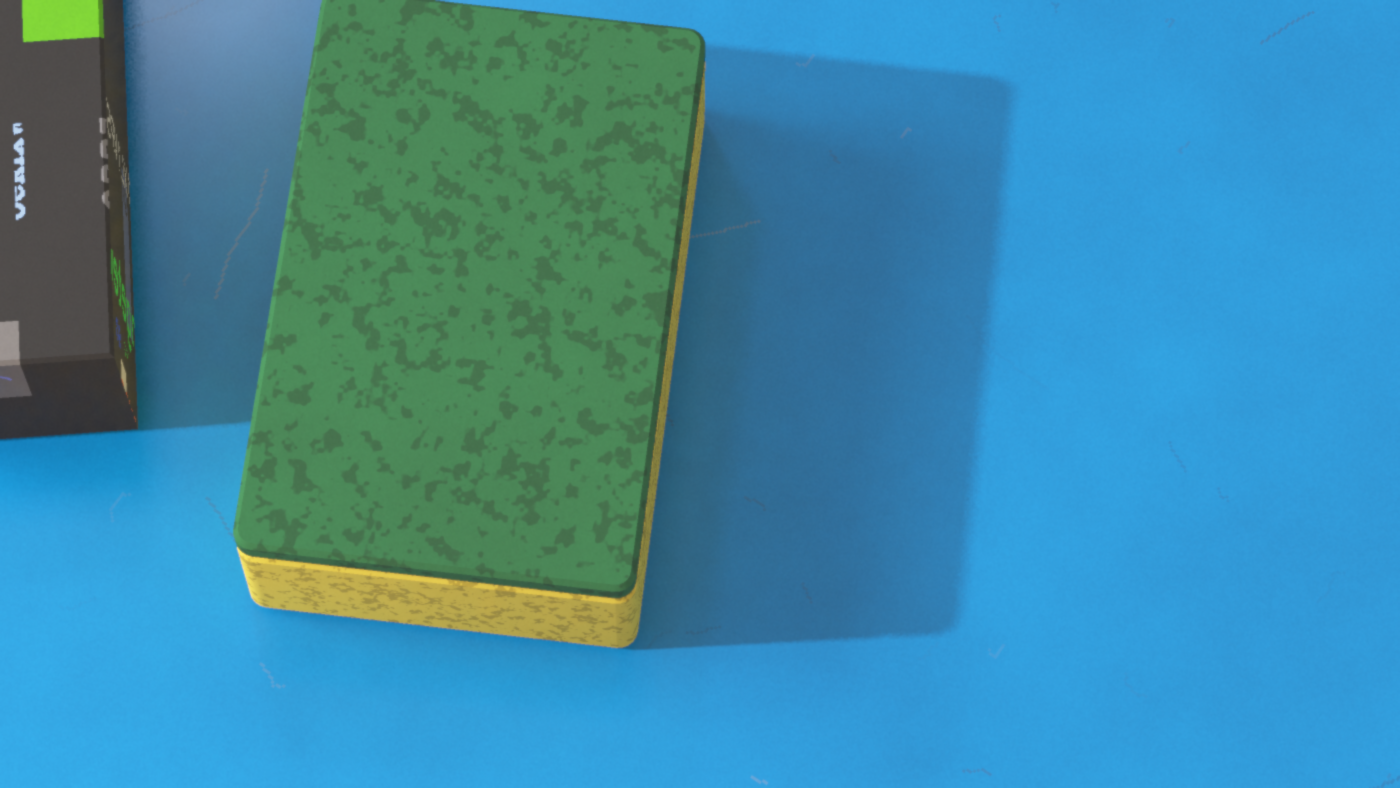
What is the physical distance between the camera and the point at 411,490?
2.637ft

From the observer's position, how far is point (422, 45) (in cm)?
83.6

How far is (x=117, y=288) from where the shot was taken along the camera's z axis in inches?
32.52

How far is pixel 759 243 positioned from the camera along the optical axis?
86.2 centimetres

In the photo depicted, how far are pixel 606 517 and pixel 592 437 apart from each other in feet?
0.052

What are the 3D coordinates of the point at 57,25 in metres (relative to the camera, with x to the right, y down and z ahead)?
(-0.122, -0.070, 0.834)

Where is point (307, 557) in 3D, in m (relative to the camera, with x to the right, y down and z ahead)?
(-0.072, 0.030, 0.801)

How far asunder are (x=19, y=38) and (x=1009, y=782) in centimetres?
23.4

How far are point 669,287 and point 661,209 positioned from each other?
0.016m

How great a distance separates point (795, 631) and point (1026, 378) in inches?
2.70

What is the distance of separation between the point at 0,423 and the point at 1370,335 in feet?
0.871

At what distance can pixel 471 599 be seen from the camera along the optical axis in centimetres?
81.2

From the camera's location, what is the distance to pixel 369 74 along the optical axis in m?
0.834

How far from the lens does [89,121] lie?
82.7 centimetres

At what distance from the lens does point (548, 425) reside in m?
0.808

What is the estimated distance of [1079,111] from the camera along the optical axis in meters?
0.872

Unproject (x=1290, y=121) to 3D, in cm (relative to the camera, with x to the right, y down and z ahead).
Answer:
(11.7, -5.4, 87.1)

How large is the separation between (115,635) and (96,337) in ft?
0.197
